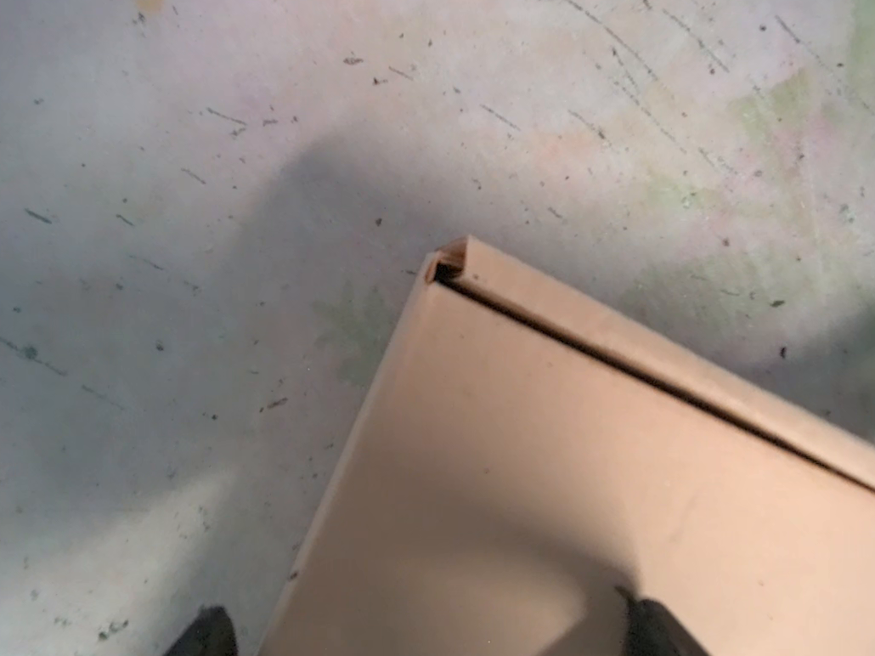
In which lateral direction, left or right, does the box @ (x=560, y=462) sit relative to the gripper?
Answer: Right
Which way in the onboard image, up or down, gets the tool pointing at the box?
Answer: Up
